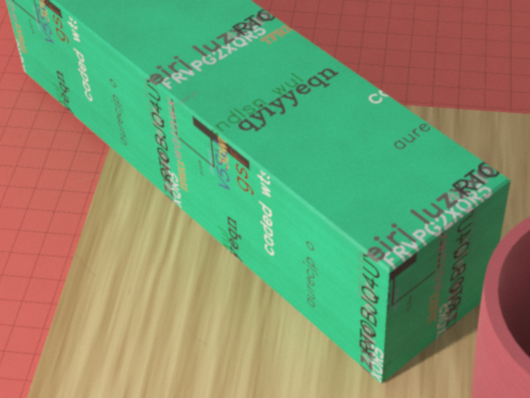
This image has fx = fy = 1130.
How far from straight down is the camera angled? 42 deg
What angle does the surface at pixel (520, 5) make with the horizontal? 0 deg
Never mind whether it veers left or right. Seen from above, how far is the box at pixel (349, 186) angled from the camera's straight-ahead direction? 39 deg
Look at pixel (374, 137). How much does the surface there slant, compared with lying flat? 0 deg
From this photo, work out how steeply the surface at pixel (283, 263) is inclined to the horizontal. 90 deg
